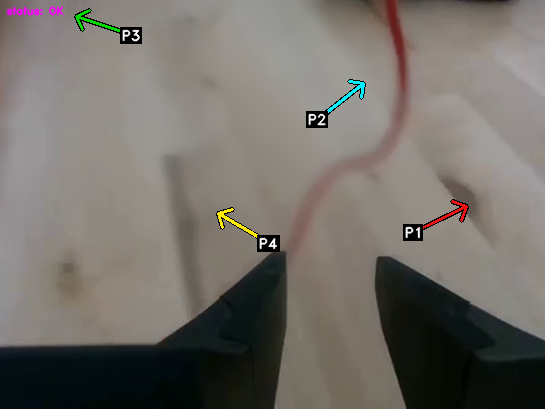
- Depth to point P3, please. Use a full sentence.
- Point P3 is at a depth of 33.6cm.
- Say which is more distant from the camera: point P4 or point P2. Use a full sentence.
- Given point P4 and point P2, the farther one from the lens is point P2.
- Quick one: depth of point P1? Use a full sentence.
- Point P1 sits 16.6cm from the camera.
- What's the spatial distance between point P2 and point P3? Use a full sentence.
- As the crow flies, point P2 to point P3 is 26.9cm.
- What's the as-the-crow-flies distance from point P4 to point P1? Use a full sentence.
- The real-world distance between point P4 and point P1 is approximately 11.9cm.
